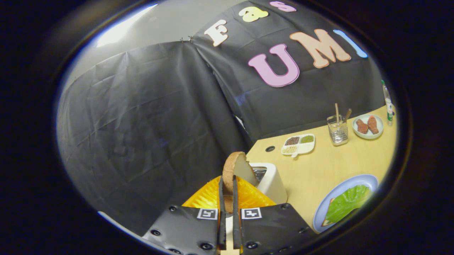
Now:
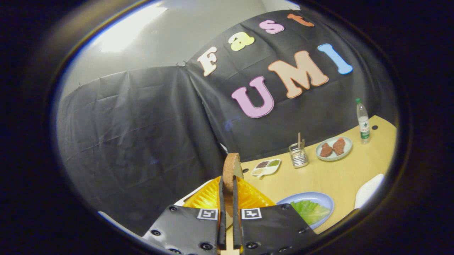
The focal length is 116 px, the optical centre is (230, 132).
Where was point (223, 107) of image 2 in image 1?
[239, 76]
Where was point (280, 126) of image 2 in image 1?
[307, 98]
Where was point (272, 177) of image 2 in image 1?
[309, 157]
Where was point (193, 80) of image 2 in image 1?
[201, 51]
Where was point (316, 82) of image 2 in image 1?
[340, 57]
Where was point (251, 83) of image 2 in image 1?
[271, 50]
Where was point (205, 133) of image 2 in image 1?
[219, 106]
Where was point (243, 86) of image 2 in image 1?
[261, 54]
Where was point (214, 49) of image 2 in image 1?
[223, 21]
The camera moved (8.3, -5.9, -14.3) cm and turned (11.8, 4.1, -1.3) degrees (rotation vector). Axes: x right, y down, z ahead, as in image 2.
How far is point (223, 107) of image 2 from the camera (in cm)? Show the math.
Same point in image 1: (239, 76)
Lens distortion: too large to triangulate
Estimated depth ≈ 105.6 cm
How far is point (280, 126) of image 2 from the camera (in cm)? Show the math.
Same point in image 1: (307, 98)
Lens distortion: too large to triangulate
Estimated depth ≈ 82.3 cm
